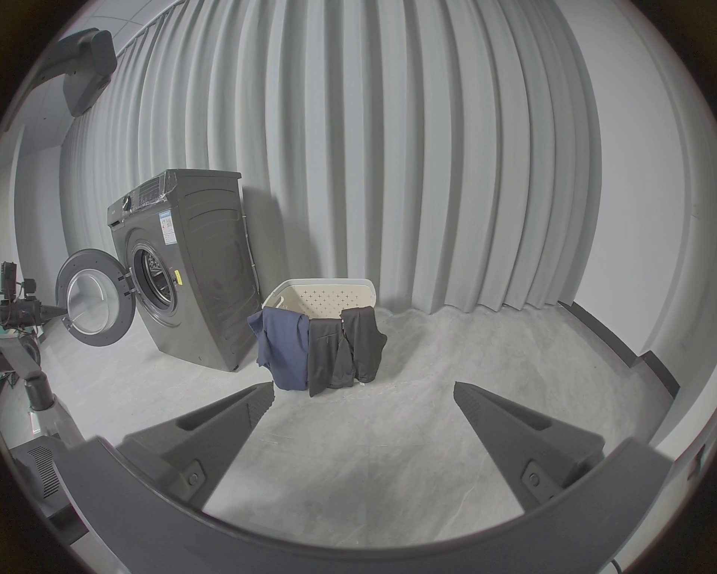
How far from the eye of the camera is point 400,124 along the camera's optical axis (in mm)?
750

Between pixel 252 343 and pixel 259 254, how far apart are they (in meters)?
0.505

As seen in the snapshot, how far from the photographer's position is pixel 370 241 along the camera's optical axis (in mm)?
1002

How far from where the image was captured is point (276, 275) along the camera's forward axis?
1.161 metres

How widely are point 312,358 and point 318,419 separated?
234mm

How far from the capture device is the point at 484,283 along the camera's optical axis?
112.4 centimetres

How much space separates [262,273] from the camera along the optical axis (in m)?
1.100

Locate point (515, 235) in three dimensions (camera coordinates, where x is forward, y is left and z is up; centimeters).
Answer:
(91.4, -89.8, 29.8)

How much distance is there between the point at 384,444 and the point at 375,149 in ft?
3.982

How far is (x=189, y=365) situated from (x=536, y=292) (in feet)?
7.234

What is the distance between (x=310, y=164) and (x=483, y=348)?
1312mm

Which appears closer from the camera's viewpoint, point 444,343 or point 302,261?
point 444,343

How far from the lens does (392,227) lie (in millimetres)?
993

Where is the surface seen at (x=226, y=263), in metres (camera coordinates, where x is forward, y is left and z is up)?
(0.733, 0.571, 0.100)

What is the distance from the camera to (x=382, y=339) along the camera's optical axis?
67.0 cm

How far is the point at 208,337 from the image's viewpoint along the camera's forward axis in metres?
0.652

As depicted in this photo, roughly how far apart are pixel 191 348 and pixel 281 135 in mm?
1114

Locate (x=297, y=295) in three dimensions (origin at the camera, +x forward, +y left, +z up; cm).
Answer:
(84.8, 27.5, -3.6)

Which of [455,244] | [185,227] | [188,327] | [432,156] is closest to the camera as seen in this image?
[185,227]

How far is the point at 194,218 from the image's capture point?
1.760ft

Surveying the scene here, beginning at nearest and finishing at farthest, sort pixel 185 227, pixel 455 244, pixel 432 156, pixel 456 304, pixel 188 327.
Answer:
1. pixel 185 227
2. pixel 188 327
3. pixel 432 156
4. pixel 455 244
5. pixel 456 304

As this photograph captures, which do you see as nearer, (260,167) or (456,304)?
(260,167)
